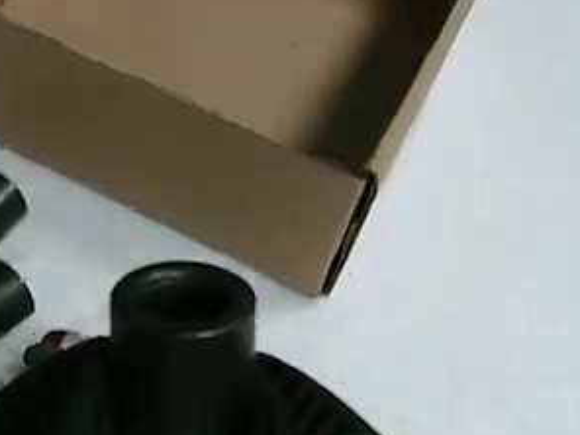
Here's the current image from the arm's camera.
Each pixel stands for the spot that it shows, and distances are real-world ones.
> Distance from the point at (383, 193) to the point at (173, 245)? Reply in plain English.
They're about 2.9 inches apart.
> Along the viewing direction, how far away is the point at (273, 4)? Reply in plain English.
The camera is 13.2 inches from the point at (273, 4).
> From the camera's point of view, is the point at (26, 277) or the point at (383, 193) farther away? Reply in plain English.
The point at (383, 193), it's more distant.
> I need to know which of the point at (173, 245) and the point at (379, 2) is farther from the camera. Reply in plain English.
The point at (379, 2), it's more distant.
> How far away from the viewer does the point at (108, 8) sit? Reply in plain English.
About 12.5 inches.
> Depth of the point at (539, 373) from the viewer? Reply in plain English.
10.3 inches, roughly.
> what is distance between the point at (273, 4) and the point at (379, 2)
Reply in plain English.
They're about 1.7 inches apart.
